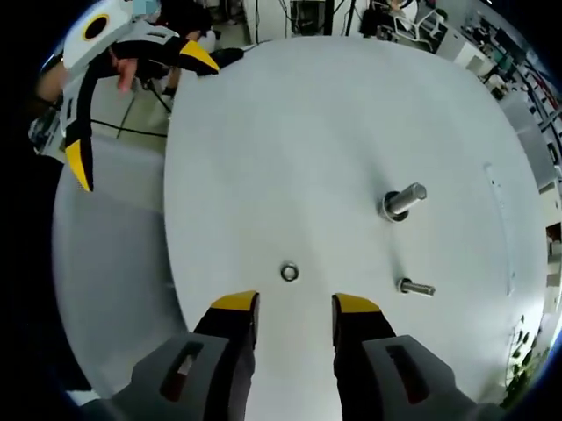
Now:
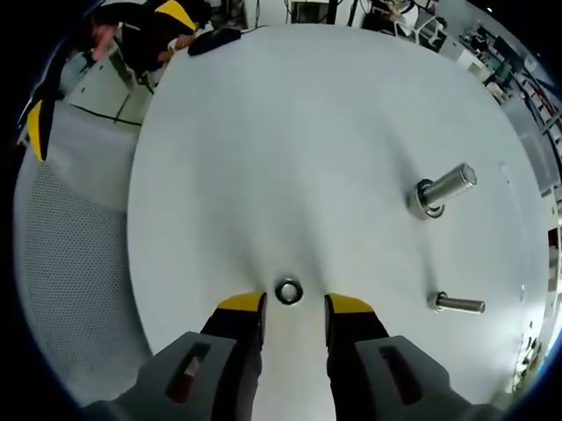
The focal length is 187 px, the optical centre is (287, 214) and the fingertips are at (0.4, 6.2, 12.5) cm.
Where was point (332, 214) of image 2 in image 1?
[318, 219]
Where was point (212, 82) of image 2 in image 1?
[224, 104]
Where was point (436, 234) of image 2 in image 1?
[402, 234]
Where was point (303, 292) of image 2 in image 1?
[299, 273]
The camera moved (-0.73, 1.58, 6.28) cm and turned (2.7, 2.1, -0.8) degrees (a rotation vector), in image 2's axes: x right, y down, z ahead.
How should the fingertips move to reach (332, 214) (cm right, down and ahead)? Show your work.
Same point in image 1: (318, 219)
Lens distortion: small
Without the rotation = (318, 219) rotated by (-2.7, -2.1, 0.8) degrees = (311, 228)
Shift in x = 311 - 332 = -21 px
Pixels from centre = 311 - 287 = 24 px
Depth = (focal length * move right - pixels from centre * move ahead) / shift = (187 * (-0.73) - 24 * 6.28) / (-21) = (-136.51 - 150.72) / (-21) = -287.23 / (-21) = 13.7 cm
Right of the camera = (x - centre x) * depth / focal length = (332 - 287) * 13.7 / 187 = 3.3 cm
Down from the camera = (y - centre y) * depth / focal length = (214 - 214) * 13.7 / 187 = 0.0 cm
Offset = (right, down, depth) - fingertips = (3.3, 0.0, 13.7) - (0.4, 6.2, 12.5) = (2.9, -6.2, 1.2) cm
Is that point where the fingertips would close? no
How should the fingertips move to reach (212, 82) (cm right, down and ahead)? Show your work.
Same point in image 1: (224, 104)
Lens distortion: too large to triangulate
Estimated depth ~ 18.8 cm
Right of the camera ~ -10.0 cm
Down from the camera ~ -17.7 cm
Offset = (right, down, depth) - fingertips = (-10.0, -17.7, 18.8) - (0.4, 6.2, 12.5) = (-10.4, -23.9, 6.3) cm
Is that point where the fingertips would close? no
